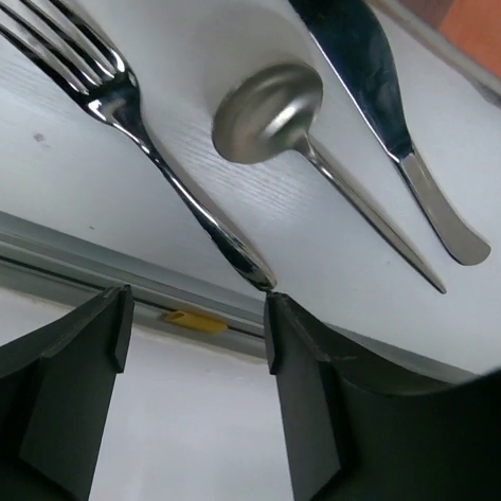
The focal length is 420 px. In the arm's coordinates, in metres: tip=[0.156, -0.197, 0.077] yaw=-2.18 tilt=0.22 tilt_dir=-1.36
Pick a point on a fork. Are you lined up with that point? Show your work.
Fork: pixel (109, 95)
Where the gripper would land: (179, 192)
Gap right in the picture ~ -0.025 m
Gap up in the picture ~ 0.048 m
Picture right, in the arm's axes = (cos(yaw), sin(yaw)) = (cos(-2.18), sin(-2.18)) = (-0.572, -0.820)
Picture up, in the arm's axes = (-sin(yaw), cos(yaw)) = (0.820, -0.572)
Move = gap right * picture right + gap up * picture up = -0.025 * (-0.572, -0.820) + 0.048 * (0.820, -0.572) = (0.054, -0.007) m
Target = tip + move = (0.156, -0.197) + (0.054, -0.007) = (0.210, -0.204) m
Distance to move = sqrt(0.054**2 + (-0.007)**2) = 0.054 m
Lined up (within 0.02 m)? 0.054 >= 0.02, so no
